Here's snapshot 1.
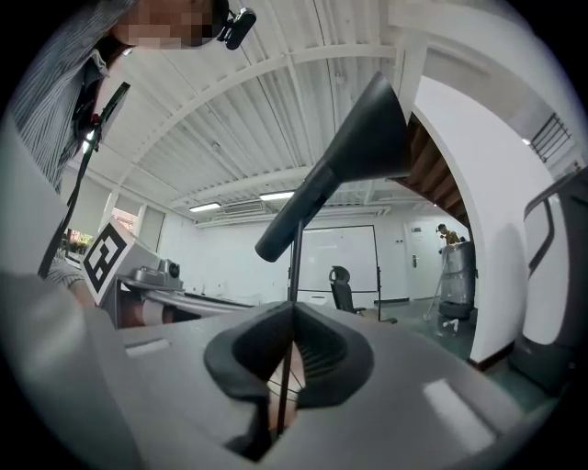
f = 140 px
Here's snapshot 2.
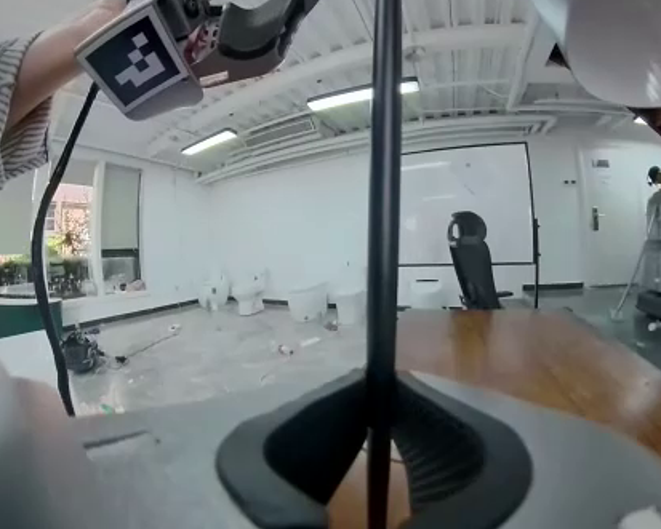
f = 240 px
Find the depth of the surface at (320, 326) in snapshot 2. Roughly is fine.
3.1 meters from the camera.

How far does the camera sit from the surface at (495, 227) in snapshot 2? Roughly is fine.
It's about 1.4 meters away.

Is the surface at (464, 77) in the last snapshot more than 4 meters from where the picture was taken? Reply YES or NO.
NO.

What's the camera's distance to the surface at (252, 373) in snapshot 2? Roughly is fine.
It's roughly 2.1 meters from the lens.

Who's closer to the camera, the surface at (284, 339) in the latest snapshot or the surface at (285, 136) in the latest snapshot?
That's the surface at (284, 339) in the latest snapshot.

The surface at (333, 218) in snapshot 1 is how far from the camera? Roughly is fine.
That's 3.7 meters.

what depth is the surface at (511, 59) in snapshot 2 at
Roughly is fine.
1.5 meters from the camera.

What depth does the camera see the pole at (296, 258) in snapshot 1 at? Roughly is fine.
Close to 0.2 meters.

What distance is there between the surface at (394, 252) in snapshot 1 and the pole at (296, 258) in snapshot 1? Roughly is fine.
Estimated: 3.9 meters.

